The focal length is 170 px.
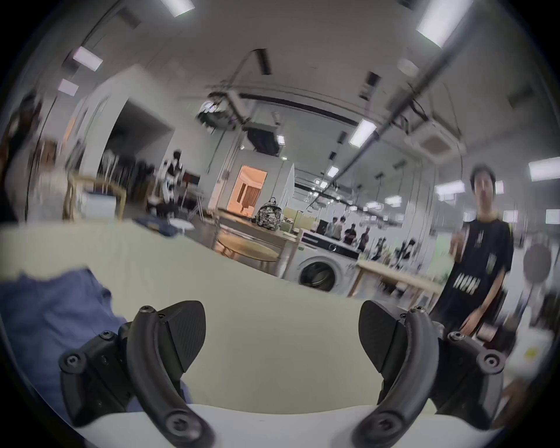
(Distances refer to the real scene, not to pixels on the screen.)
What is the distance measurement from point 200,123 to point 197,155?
3.751 feet

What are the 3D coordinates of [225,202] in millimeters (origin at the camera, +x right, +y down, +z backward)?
(-2173, -882, -6346)

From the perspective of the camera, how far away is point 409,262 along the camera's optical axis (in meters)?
3.32

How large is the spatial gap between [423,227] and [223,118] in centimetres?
833.2

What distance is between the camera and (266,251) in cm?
193.8

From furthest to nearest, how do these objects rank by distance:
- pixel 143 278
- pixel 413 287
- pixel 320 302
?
pixel 413 287
pixel 320 302
pixel 143 278

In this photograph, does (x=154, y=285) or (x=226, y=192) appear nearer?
(x=154, y=285)

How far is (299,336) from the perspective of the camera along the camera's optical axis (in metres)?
0.46

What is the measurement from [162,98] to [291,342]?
5.22 metres

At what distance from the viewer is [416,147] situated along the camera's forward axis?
2.52m

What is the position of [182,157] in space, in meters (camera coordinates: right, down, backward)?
(-3.102, -2.120, -4.418)

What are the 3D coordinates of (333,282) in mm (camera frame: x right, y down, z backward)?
(505, 548, -1465)

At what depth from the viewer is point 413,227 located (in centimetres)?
511.5

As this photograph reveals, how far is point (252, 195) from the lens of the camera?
6.54 meters

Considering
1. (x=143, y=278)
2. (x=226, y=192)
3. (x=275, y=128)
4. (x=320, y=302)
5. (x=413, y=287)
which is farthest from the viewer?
(x=226, y=192)

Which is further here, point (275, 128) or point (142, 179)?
point (275, 128)

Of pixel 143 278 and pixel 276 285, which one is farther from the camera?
pixel 276 285

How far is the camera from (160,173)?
288.8cm

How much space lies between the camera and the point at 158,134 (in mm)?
3683

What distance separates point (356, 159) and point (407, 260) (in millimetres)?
3687

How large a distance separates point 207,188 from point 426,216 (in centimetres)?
854.4

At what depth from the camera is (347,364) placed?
360 mm

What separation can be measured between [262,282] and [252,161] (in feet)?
20.56
